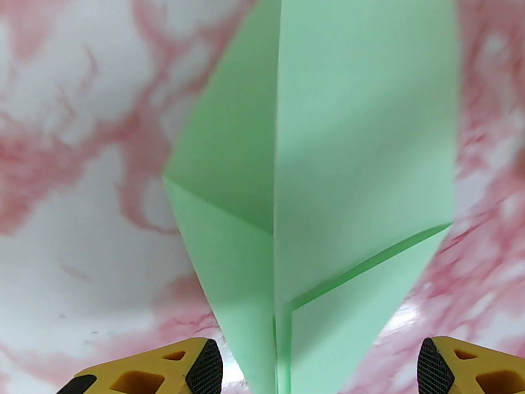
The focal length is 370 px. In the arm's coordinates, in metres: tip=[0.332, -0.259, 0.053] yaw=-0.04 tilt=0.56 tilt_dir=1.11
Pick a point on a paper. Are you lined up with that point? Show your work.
Paper: pixel (308, 178)
Going straight down, the gripper lands at: (267, 298)
Error right in the image ≈ 0.016 m
Error up in the image ≈ 0.046 m
Image right, in the arm's axes = (cos(yaw), sin(yaw)) = (cos(-0.04), sin(-0.04)) = (0.999, -0.040)
Image up, in the arm's axes = (-sin(yaw), cos(yaw)) = (0.040, 0.999)
Move = error right × image right + error up × image up = 0.016 × (0.999, -0.040) + 0.046 × (0.040, 0.999) = (0.018, 0.045) m
Target = tip + move = (0.332, -0.259) + (0.018, 0.045) = (0.350, -0.214) m
Distance to move = √(0.018² + 0.045²) = 0.048 m
Lined up (within 0.02 m)? 0.048 ≥ 0.02, so no
